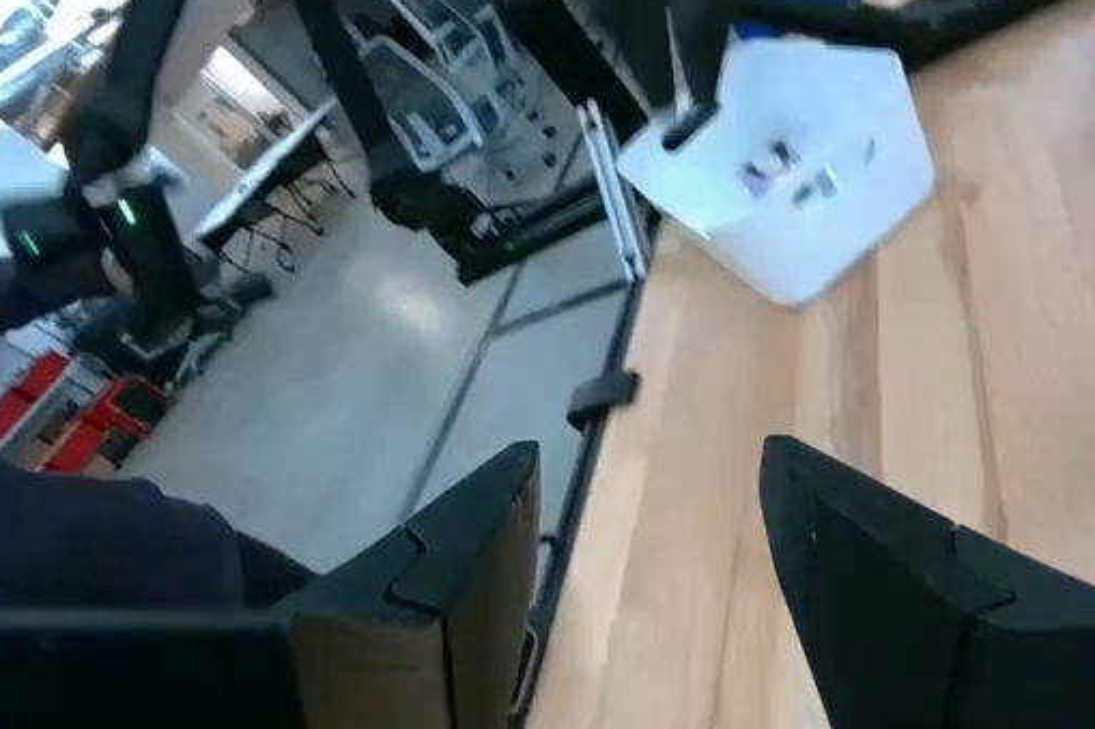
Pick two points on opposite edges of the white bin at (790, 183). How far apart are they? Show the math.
Physical span ≈ 14.4 cm
Opposite edges: (702, 241), (898, 60)
Span in pixels = √((898 - 702)² + (241 - 60)²) = 267 px
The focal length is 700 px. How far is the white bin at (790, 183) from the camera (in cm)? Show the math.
Depth = focal length · physical span / span in pixels = 700 · 14.4 / 267 = 37.8 cm
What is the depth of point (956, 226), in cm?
38.0
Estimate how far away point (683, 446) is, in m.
0.41
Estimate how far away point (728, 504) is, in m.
0.36
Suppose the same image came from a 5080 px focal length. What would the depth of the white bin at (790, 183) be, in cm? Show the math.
Depth = focal length · physical span / span in pixels = 5080 · 14.4 / 267 = 274.0 cm
